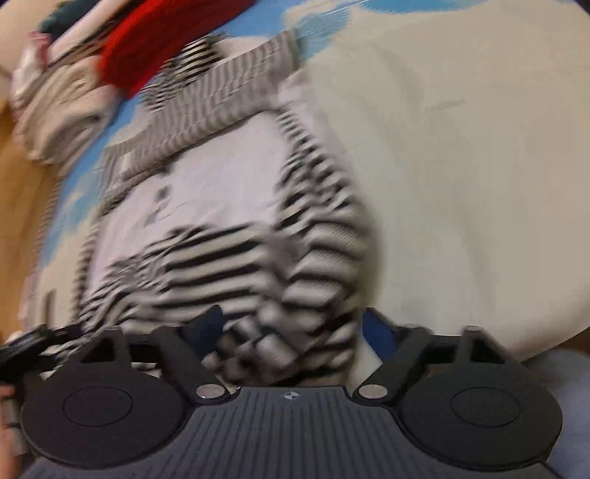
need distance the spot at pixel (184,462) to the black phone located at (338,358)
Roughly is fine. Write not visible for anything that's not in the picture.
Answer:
not visible
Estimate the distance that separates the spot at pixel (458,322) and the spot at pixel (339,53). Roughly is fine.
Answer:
around 0.31 m
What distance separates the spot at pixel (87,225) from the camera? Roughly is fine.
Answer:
around 0.48 m
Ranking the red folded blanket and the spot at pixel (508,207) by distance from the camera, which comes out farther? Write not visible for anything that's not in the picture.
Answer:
the red folded blanket
